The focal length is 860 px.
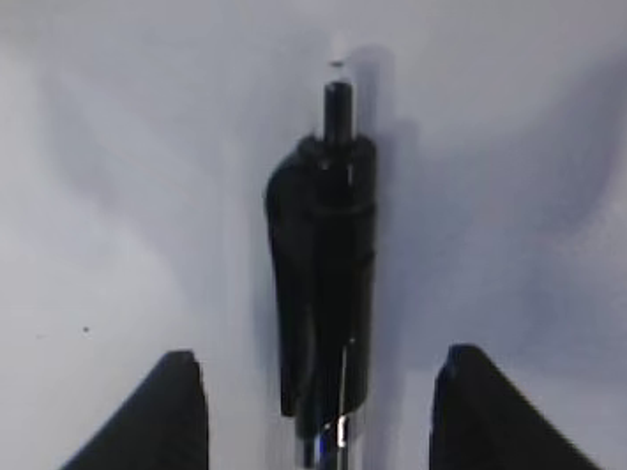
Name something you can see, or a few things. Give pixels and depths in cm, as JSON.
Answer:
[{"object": "black pen", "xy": [324, 262], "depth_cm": 12.5}]

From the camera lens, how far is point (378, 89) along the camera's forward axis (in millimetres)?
123

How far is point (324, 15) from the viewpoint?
11.9cm

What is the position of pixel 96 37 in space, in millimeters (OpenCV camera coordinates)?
(-31, -28, 124)

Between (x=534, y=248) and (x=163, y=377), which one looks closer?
(x=163, y=377)

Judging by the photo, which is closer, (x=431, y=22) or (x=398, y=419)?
(x=431, y=22)

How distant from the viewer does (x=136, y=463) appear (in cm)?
8.8

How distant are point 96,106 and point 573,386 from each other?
0.088m

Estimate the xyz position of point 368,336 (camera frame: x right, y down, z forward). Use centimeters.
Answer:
(0.9, 1.6, 13.5)

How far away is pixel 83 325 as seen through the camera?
0.481 feet

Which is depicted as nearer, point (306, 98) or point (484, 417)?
point (484, 417)

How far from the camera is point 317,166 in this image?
12.1cm

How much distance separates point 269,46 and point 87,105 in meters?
0.029

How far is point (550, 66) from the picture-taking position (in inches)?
4.72

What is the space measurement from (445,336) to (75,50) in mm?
72

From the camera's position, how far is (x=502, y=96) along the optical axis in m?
0.122

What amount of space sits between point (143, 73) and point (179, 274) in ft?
0.110

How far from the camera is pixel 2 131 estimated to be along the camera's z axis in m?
0.132
